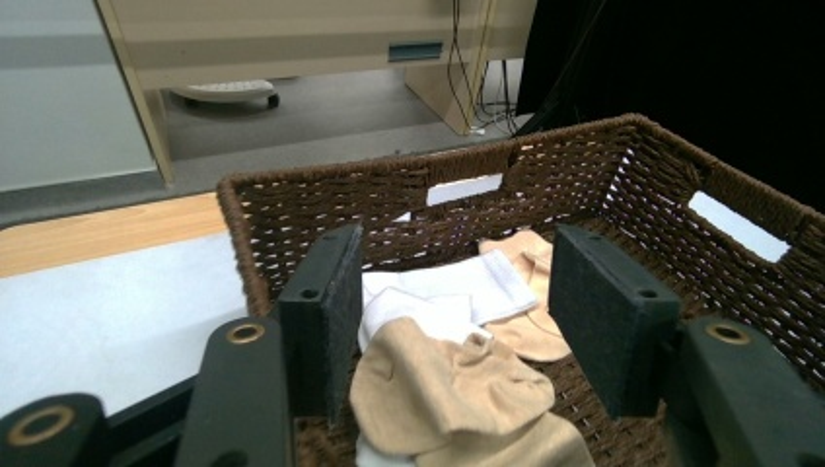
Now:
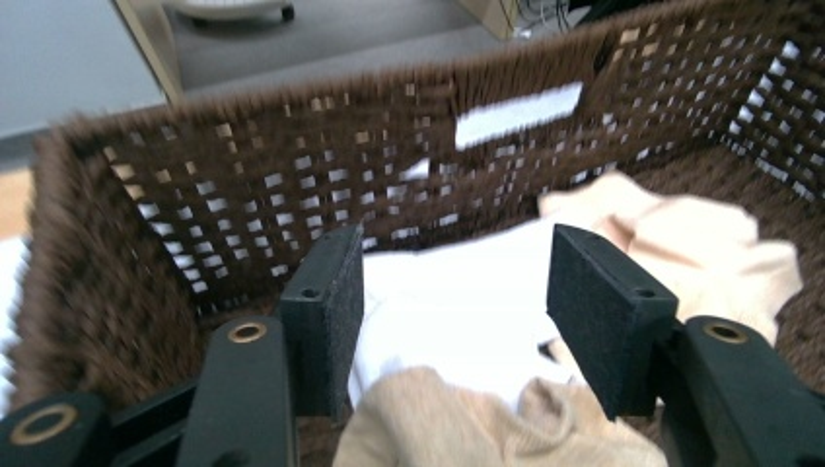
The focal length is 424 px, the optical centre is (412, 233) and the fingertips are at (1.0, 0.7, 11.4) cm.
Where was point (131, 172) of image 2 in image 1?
[251, 206]
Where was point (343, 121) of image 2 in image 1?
[365, 186]
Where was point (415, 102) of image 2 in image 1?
[405, 178]
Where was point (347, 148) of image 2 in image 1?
[364, 202]
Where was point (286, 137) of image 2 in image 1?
[333, 193]
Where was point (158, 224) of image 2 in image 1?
[253, 239]
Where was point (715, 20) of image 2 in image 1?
[577, 142]
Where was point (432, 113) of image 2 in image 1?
[415, 185]
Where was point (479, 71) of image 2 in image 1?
[441, 162]
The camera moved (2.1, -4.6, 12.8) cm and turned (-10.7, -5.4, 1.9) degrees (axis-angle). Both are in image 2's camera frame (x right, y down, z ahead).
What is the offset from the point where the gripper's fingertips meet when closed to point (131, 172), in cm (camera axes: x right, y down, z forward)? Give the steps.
In image 1: (251, 206)
Lens distortion: small
Corrected for the turn = (251, 206) rotated by (10.7, 5.4, -1.9) degrees = (289, 131)
Disparity in x = 289 - 131 = 158 px
Pixels from centre = 289 - 412 = -123 px
Depth = (focal length × move right - pixels from centre × move ahead) / disparity = (424 × 2.1 - (-123) × 12.8) / 158 = (890.4 - (-1574.4)) / 158 = 2464.8 / 158 = 15.6 cm
Right of the camera ≈ -10.5 cm
Down from the camera ≈ -2.3 cm
From the fingertips = (right, down, depth) - fingertips = (-10.5, -2.3, 15.6) - (1.0, 0.7, 11.4) = (-11.5, -3.0, 4.2) cm
Between the fingers? no
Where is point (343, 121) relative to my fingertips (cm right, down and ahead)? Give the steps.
In image 1: (365, 186)
Lens distortion: small
Corrected for the turn = (365, 186) rotated by (10.7, 5.4, -1.9) degrees = (401, 105)
Disparity in x = 401 - 343 = 58 px
Pixels from centre = 401 - 412 = -11 px
Depth = (focal length × move right - pixels from centre × move ahead) / disparity = (424 × 2.1 - (-11) × 12.8) / 58 = (890.4 - (-140.8)) / 58 = 1031.2 / 58 = 17.8 cm
Right of the camera = (x - centre x) × depth / focal length = (343 - 412) × 17.8 / 424 = -2.9 cm
Down from the camera = (y - centre y) × depth / focal length = (121 - 233) × 17.8 / 424 = -4.7 cm
From the fingertips = (right, down, depth) - fingertips = (-2.9, -4.7, 17.8) - (1.0, 0.7, 11.4) = (-3.9, -5.4, 6.4) cm
Between the fingers? no
